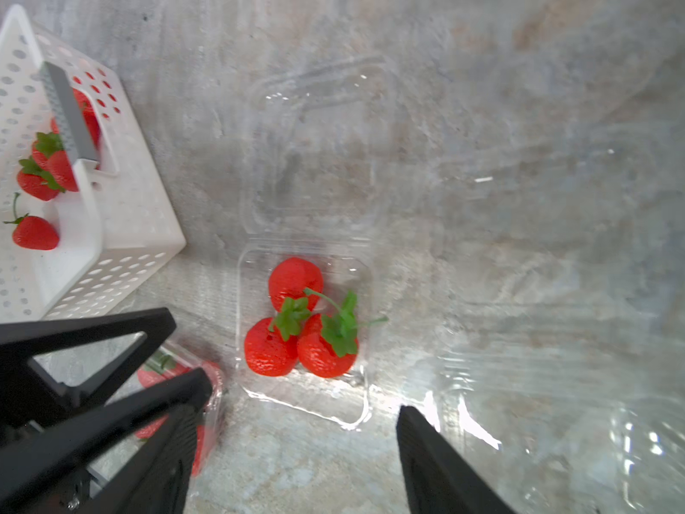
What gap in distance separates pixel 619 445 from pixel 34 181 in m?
0.53

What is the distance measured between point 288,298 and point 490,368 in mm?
127

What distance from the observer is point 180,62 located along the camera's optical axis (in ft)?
0.80

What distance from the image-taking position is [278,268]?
193 mm

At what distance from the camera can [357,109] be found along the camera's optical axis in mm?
201

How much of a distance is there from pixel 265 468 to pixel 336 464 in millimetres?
68

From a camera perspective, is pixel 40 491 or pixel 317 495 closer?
pixel 40 491

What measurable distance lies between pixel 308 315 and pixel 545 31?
7.75 inches

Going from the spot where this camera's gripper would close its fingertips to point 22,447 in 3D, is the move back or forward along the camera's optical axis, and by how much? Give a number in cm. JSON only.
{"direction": "back", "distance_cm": 2.4}

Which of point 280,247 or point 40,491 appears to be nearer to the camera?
point 40,491

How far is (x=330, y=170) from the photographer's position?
0.21 meters

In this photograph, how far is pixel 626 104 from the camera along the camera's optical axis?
0.16m

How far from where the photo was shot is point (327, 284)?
21.3 cm

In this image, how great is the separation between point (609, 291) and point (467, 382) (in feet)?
0.28

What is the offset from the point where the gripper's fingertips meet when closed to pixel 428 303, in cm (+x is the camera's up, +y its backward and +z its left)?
(2.3, -10.0, -6.6)

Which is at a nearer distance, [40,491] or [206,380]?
[40,491]

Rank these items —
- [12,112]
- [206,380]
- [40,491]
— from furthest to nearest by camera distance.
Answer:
[12,112] → [206,380] → [40,491]

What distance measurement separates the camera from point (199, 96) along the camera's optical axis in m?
0.24

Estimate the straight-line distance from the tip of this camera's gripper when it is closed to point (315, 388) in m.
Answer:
0.13

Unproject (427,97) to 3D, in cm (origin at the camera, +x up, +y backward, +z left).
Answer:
(9.2, -18.8, -5.1)

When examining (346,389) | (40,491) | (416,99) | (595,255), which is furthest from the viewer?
(346,389)

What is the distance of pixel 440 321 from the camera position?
0.19m

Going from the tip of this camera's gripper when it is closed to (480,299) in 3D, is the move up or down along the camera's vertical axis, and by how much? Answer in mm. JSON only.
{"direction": "up", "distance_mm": 27}

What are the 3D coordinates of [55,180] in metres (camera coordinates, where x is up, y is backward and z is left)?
(0.075, -0.259, 0.297)

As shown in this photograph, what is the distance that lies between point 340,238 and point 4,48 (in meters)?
0.32

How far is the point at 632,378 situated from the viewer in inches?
6.62

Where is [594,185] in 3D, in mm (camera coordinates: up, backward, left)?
(34, -169, -127)
